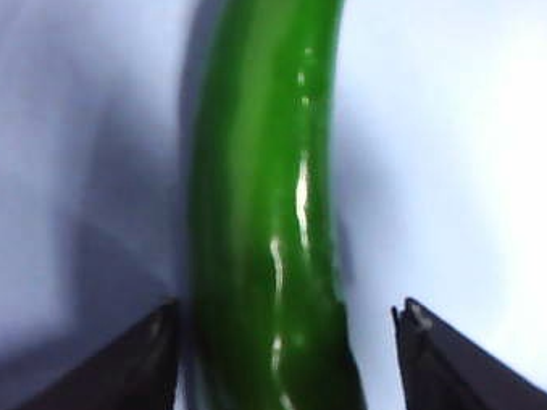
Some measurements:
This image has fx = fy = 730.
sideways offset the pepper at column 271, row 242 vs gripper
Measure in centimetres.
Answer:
0.3 centimetres to the left
